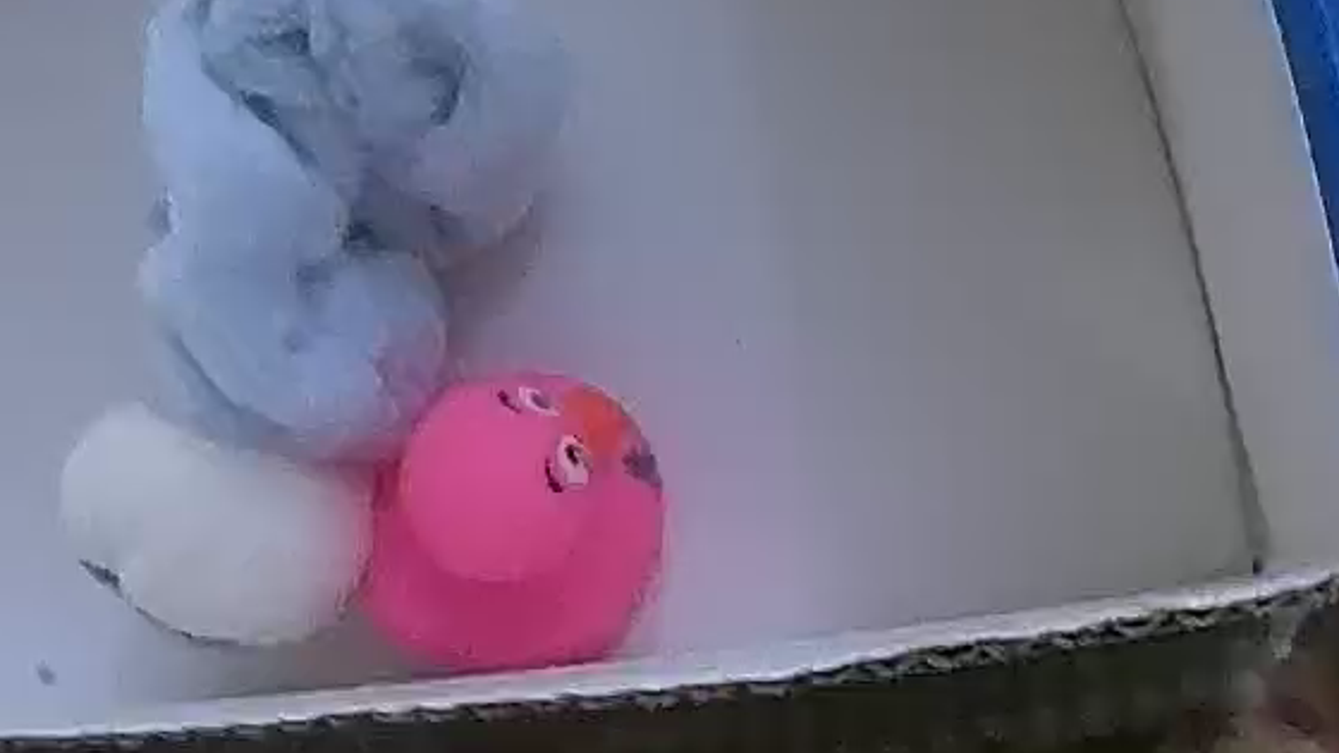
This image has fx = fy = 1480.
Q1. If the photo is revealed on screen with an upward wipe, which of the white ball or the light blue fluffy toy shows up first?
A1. the white ball

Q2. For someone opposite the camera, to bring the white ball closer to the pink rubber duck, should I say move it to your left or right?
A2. left

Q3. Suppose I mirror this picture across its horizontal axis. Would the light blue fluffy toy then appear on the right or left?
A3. left

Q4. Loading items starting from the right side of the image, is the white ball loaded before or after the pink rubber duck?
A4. after

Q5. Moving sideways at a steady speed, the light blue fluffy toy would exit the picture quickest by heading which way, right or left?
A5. left

